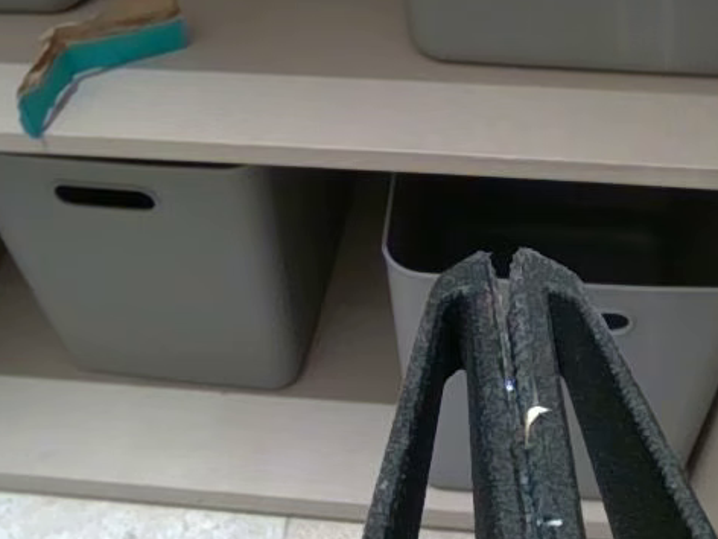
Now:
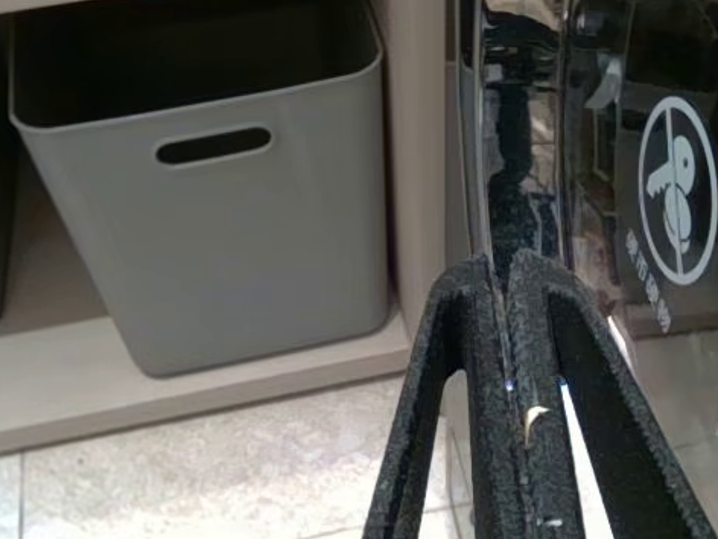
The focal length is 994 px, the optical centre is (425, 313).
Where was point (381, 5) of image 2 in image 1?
out of view
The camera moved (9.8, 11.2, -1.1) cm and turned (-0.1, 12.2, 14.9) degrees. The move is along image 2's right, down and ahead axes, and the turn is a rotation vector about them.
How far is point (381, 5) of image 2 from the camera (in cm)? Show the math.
In image 1: out of view, so can't triangulate
Depth ≈ 67.0 cm
